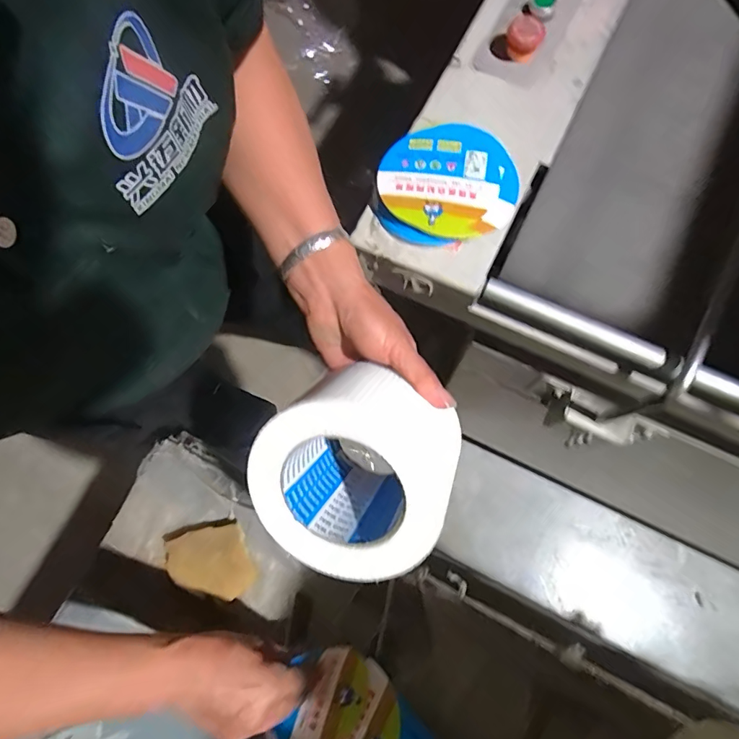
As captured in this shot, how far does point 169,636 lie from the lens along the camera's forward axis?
0.342m

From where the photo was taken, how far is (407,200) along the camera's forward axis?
16.11 inches

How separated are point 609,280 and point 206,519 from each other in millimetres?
463

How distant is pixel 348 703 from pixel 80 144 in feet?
1.552

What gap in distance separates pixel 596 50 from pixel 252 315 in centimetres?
56.0

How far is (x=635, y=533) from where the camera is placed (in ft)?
3.354

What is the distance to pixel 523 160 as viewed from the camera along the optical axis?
1.461 feet

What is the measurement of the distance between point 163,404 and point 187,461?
115 millimetres

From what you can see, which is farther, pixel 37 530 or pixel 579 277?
pixel 37 530

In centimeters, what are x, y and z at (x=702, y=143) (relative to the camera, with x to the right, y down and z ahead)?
(32.3, -22.0, 43.8)

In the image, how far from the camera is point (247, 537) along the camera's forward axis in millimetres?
469

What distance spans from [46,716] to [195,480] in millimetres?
225

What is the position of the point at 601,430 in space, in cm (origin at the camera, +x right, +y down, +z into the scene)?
(25.1, 6.6, 48.8)

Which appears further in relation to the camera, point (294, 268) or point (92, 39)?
point (294, 268)

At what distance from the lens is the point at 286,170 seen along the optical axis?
32.6 centimetres

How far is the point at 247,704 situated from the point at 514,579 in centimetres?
84.6

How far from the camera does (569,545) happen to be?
3.386ft

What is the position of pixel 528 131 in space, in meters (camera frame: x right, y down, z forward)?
(0.156, -0.234, 0.444)

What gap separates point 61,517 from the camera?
115.1cm

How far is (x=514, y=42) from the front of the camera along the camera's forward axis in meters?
0.450

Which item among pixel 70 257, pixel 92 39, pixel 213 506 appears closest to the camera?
pixel 92 39

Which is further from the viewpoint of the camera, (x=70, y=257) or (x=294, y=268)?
(x=294, y=268)

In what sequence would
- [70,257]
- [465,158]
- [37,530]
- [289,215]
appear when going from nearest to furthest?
[70,257]
[289,215]
[465,158]
[37,530]
